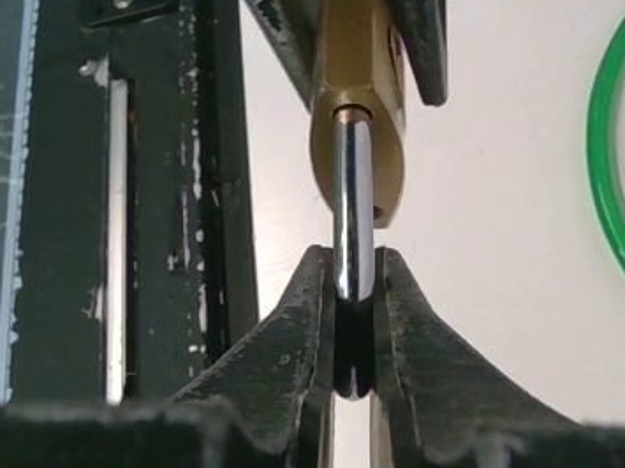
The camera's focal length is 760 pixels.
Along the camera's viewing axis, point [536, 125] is 412 millimeters out.
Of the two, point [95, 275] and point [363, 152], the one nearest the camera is point [363, 152].
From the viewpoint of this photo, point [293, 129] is 454 millimeters away.
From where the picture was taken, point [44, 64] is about 521 millimeters away.
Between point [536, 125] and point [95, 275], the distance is 266 millimeters.
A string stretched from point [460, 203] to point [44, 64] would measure 301 millimeters.
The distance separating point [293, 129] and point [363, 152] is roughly 334 millimeters.
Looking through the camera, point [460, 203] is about 410 millimeters away.
